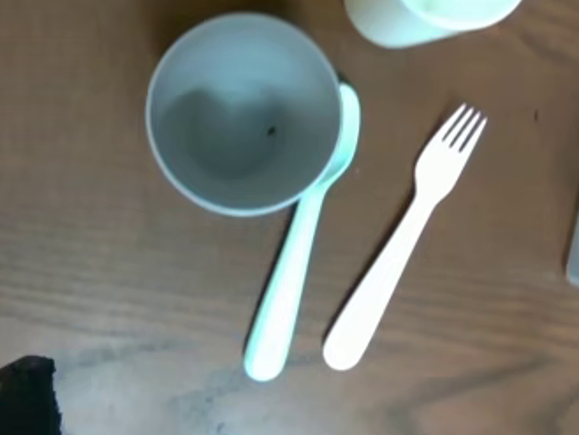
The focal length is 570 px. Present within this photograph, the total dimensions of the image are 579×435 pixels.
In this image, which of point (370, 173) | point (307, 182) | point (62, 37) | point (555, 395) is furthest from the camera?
point (555, 395)

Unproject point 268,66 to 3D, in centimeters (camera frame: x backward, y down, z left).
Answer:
(-26.1, -7.0, 0.9)

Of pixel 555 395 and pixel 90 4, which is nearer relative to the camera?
pixel 90 4

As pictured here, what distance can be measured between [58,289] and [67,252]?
1.9 centimetres

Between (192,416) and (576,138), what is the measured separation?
0.896 ft

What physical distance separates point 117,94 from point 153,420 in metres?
0.17

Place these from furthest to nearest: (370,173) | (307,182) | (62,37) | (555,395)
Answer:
(555,395), (370,173), (62,37), (307,182)

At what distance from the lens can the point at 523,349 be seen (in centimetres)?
33.8

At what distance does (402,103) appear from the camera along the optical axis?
31.7cm

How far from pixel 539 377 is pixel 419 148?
157 millimetres

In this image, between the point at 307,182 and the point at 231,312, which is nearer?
the point at 307,182

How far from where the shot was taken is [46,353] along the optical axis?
0.961ft

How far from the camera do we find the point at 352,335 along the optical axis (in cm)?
31.5

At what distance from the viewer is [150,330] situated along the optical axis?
30.1cm

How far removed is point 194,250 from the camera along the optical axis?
302 millimetres

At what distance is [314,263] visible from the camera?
1.027ft

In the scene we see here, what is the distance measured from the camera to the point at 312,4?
1.001 feet

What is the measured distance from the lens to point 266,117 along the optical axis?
298 millimetres

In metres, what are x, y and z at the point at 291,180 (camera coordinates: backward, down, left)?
(-0.245, -0.016, -0.001)

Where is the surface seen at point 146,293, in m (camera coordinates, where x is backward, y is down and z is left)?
(-0.299, 0.038, 0.072)

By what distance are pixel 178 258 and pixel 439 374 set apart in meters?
0.16

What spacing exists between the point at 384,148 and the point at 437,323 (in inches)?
4.12
